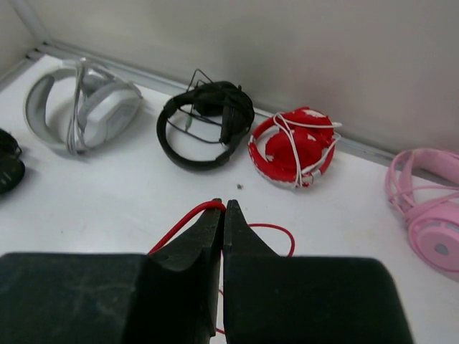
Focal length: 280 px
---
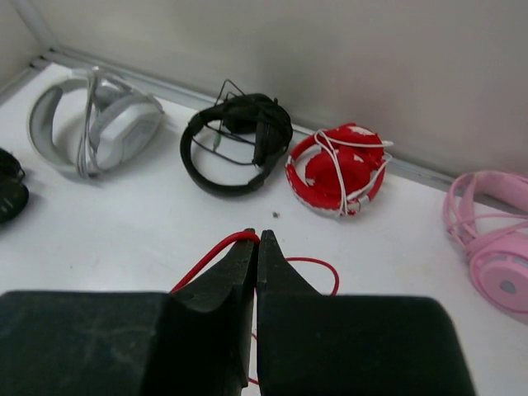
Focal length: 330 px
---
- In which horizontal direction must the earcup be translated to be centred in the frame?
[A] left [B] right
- [A]
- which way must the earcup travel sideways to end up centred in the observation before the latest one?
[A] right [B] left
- [B]
